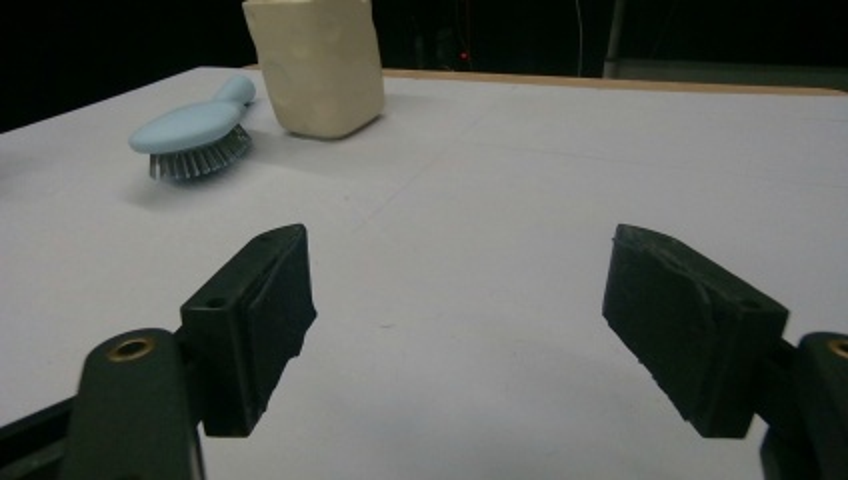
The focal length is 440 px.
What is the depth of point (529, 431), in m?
0.144
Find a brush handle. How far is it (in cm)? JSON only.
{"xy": [237, 83], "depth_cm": 47.3}
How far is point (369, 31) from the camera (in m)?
0.348
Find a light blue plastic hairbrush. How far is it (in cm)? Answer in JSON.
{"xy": [193, 141], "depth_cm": 29.9}
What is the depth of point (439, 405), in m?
0.156
